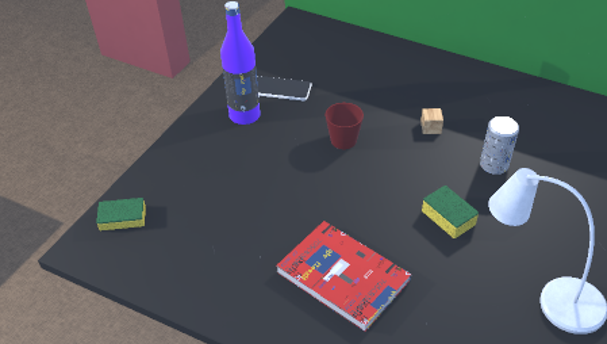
distant one of the spot at pixel (357, 119), the book seen at (344, 275)	the spot at pixel (357, 119)
camera-to-spot at pixel (492, 163) distance	1.51 m
the cup seen at (344, 118) depth estimate	1.62 m
measured depth of the cube seen at (431, 121)	1.61 m
distance camera to the spot at pixel (307, 148)	1.61 m
the spot at pixel (595, 126) or the spot at pixel (357, 266) in front	the spot at pixel (357, 266)
which nearer the spot at pixel (112, 221) or the phone seen at (283, 88)	the spot at pixel (112, 221)
depth of the spot at pixel (587, 308)	1.25 m
